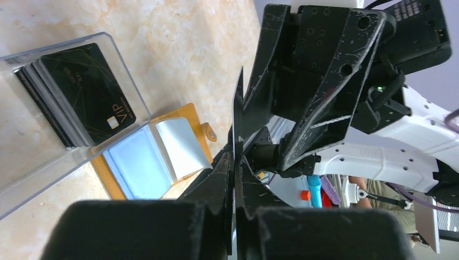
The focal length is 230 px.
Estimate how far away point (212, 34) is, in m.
0.456
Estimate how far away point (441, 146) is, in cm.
31.9
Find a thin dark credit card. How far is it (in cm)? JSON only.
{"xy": [77, 67], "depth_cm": 21.0}
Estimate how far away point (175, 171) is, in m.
0.342
